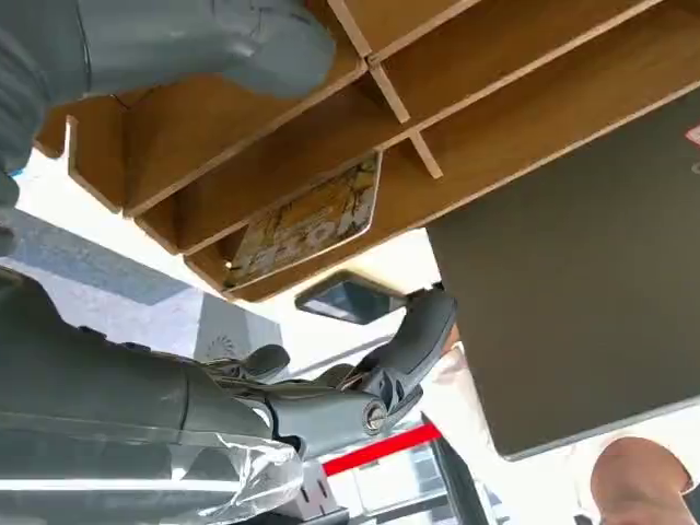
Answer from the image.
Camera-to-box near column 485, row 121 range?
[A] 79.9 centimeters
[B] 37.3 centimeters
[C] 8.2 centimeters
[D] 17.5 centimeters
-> [D] 17.5 centimeters
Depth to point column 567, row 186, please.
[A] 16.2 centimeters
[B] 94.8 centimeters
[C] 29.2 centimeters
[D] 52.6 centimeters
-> [C] 29.2 centimeters
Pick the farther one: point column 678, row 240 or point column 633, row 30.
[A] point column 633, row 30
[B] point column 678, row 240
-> [B] point column 678, row 240
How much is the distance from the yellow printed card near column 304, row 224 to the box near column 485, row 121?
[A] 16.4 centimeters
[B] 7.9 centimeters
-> [B] 7.9 centimeters
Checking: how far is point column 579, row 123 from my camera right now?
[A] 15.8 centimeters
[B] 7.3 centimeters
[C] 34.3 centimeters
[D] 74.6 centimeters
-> [A] 15.8 centimeters
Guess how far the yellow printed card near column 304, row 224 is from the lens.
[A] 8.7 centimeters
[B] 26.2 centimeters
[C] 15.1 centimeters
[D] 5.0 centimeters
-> [C] 15.1 centimeters
